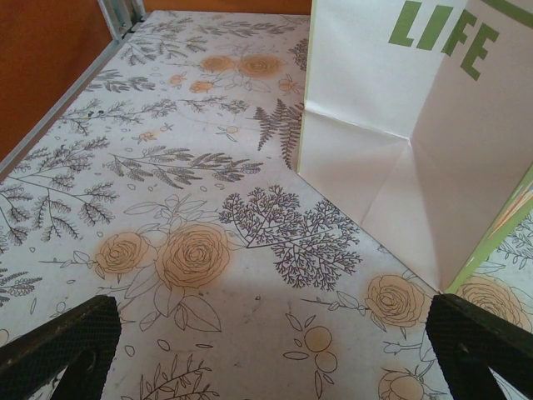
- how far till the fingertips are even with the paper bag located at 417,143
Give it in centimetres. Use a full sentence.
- Ignoring sideways offset, the paper bag located at 417,143 is ahead of the fingertips along the approach axis by 6.9 cm.
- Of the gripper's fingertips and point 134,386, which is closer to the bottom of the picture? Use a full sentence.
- Point 134,386 is closer to the bottom edge than the gripper's fingertips.
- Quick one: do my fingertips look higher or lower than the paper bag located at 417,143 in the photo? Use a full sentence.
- In the photo, the fingertips appear lower than the paper bag located at 417,143.
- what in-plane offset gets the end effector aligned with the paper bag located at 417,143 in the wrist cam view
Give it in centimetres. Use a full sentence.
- For a straight-on approach to the paper bag located at 417,143, shift the end effector 6.5 cm to the right and 3.0 cm up.
